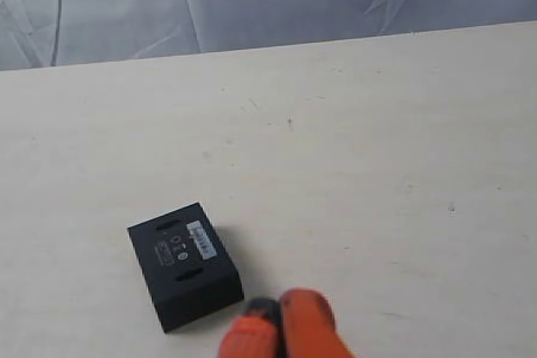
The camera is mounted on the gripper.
### The black network box at column 183, row 262: how wide? Report lengths in mm. Format: JSON
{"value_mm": 53}

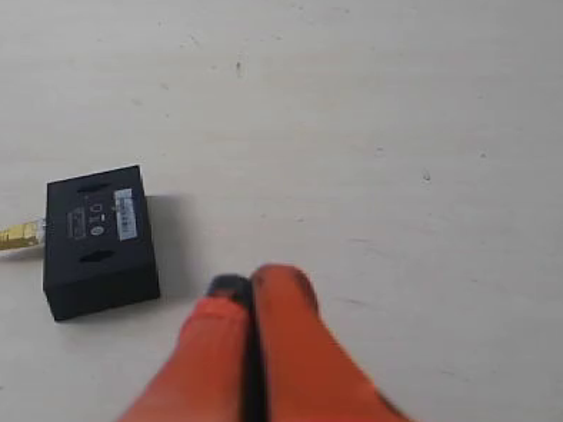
### The box at column 99, row 239: how wide? Report lengths in mm. Format: JSON
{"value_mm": 55}

